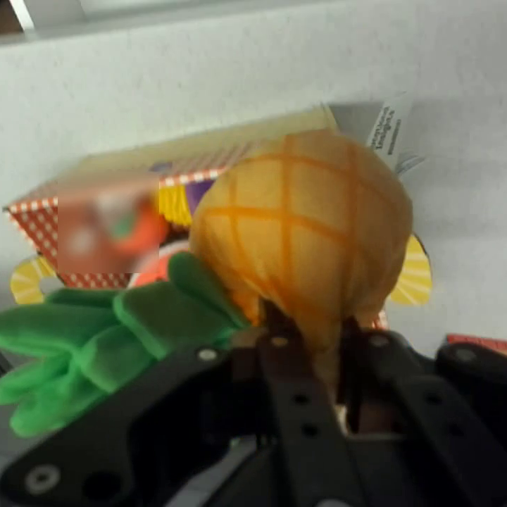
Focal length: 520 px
Edge to edge, how wide is the orange pineapple plush? Reply in plain English.

The span of the orange pineapple plush from edge to edge is 2.5 in.

